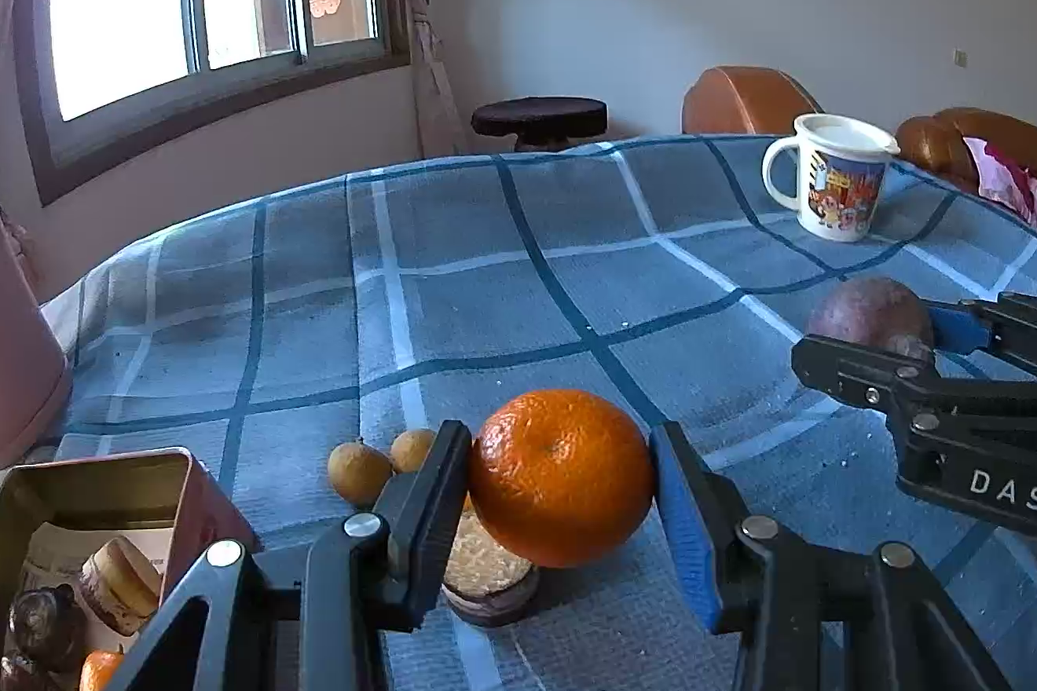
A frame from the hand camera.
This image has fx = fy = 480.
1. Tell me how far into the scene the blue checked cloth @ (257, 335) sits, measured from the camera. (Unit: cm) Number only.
27.3
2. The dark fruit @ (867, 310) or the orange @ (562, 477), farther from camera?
dark fruit
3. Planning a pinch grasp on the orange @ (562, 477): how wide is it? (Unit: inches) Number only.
1.7
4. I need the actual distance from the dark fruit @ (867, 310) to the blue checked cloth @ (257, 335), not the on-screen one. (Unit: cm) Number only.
32.9
